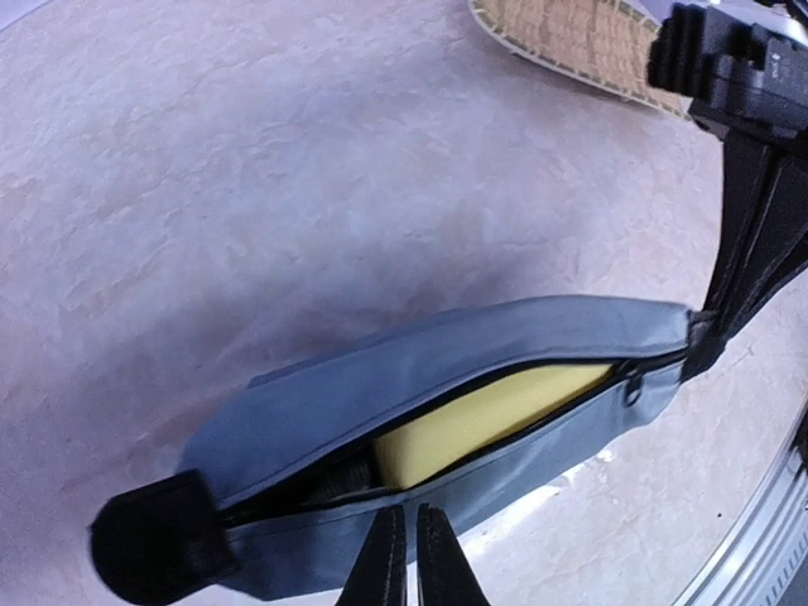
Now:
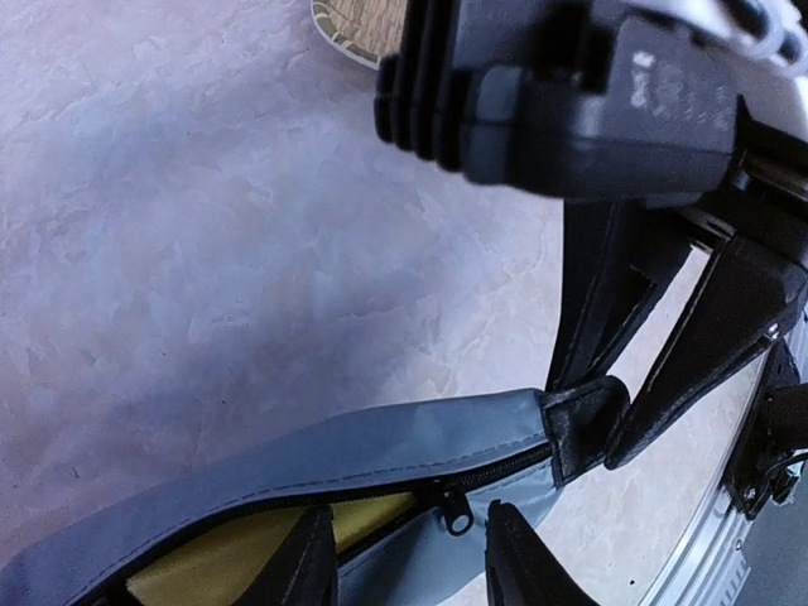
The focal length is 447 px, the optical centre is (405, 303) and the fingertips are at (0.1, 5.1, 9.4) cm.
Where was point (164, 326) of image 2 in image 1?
[361, 236]
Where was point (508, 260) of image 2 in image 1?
[627, 219]
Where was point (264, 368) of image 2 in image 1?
[444, 276]
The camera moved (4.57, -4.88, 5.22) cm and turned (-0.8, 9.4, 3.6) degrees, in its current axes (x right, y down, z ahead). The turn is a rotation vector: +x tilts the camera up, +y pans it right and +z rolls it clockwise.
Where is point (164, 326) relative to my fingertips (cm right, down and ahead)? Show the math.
Match in image 1: (361, 236)
Lens distortion: too large to triangulate
Estimated depth ≈ 19.0 cm
Right of the camera ≈ -11.3 cm
Down from the camera ≈ 1.1 cm
From the fingertips = (right, down, depth) - fingertips = (-11.3, 1.1, 19.0) - (0.1, 5.1, 9.4) = (-11.4, -4.0, 9.6) cm
Between the fingers? no
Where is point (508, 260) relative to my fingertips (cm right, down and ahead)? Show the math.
Match in image 1: (627, 219)
Lens distortion: too large to triangulate
Estimated depth ≈ 26.5 cm
Right of the camera = (x - centre x) * depth / focal length = (508 - 405) * 26.5 / 447 = 6.1 cm
Down from the camera = (y - centre y) * depth / focal length = (260 - 303) * 26.5 / 447 = -2.5 cm
From the fingertips = (right, down, depth) - fingertips = (6.1, -2.5, 26.5) - (0.1, 5.1, 9.4) = (6.0, -7.6, 17.1) cm
Between the fingers? no
